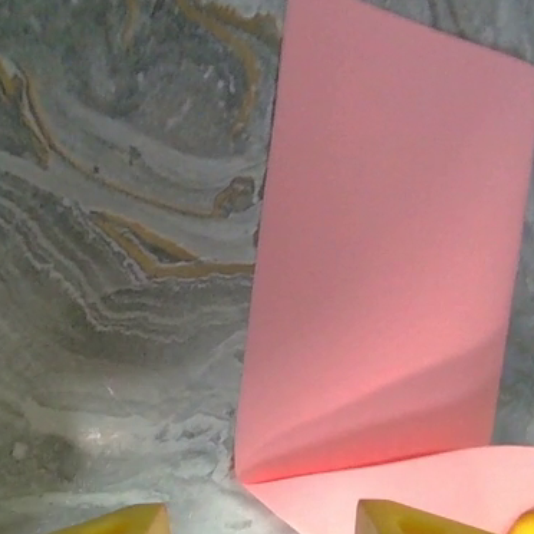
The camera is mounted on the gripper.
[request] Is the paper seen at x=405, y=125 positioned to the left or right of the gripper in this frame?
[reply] My answer: right.
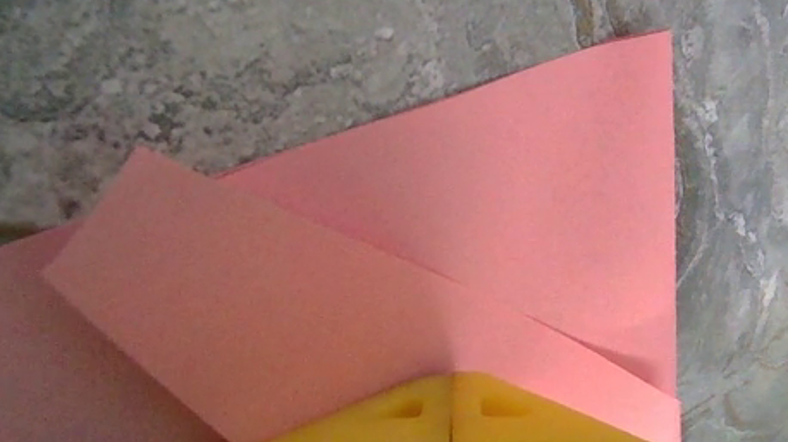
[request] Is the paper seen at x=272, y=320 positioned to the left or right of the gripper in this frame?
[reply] My answer: left.
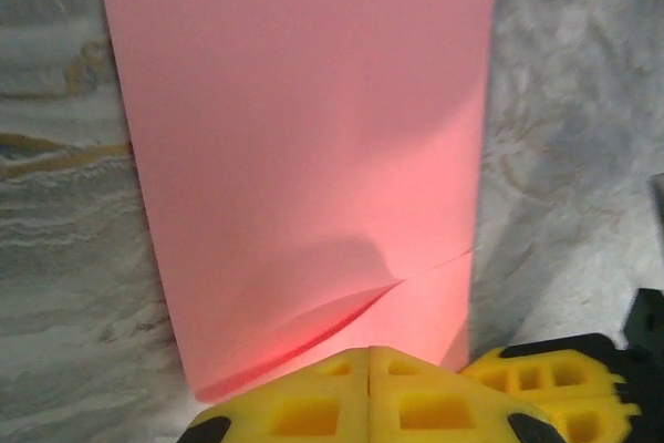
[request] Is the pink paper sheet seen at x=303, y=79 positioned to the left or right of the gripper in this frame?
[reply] My answer: left.
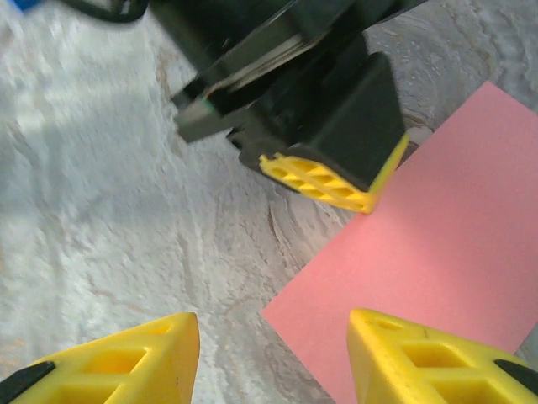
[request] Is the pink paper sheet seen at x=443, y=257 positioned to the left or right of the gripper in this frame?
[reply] My answer: right.
